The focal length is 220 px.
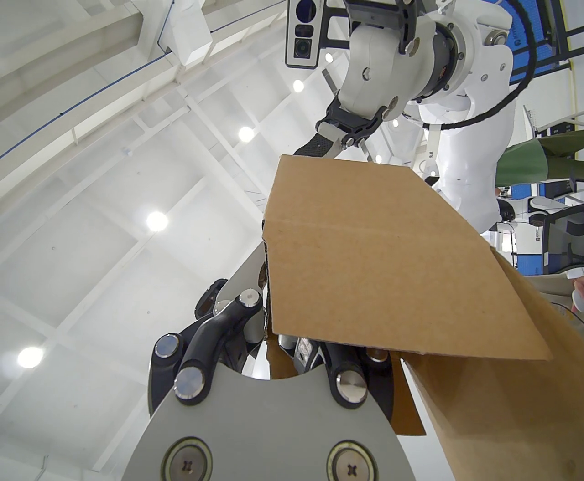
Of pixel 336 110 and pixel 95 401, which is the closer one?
pixel 336 110

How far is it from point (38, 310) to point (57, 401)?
124.6 centimetres

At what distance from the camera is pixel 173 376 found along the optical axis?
6.7 centimetres

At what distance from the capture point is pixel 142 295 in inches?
116.77

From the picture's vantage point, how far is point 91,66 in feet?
8.534

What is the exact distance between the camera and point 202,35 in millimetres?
2586

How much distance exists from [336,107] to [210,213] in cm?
327.0

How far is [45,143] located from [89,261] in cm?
142.2

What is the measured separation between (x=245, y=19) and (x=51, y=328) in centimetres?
486.9

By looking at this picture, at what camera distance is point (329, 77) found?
3.986 metres

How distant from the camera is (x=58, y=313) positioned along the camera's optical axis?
260.2 centimetres

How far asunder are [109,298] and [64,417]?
1.726m

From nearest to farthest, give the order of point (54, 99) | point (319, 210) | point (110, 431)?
1. point (319, 210)
2. point (54, 99)
3. point (110, 431)

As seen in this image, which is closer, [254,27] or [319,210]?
[319,210]

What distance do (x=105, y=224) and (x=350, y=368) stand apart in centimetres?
350.2

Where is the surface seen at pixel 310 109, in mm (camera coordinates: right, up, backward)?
(578, 2214, -3848)

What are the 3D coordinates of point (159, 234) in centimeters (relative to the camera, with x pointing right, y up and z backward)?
(-162.3, -2.5, -301.1)

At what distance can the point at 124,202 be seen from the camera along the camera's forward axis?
2828 mm

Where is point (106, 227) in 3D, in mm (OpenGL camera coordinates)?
(-2185, 66, -2773)

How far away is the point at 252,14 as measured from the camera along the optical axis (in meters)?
3.010

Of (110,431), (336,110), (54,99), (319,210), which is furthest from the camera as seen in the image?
(110,431)

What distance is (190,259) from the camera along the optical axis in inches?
125.58

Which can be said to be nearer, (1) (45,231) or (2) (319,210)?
(2) (319,210)
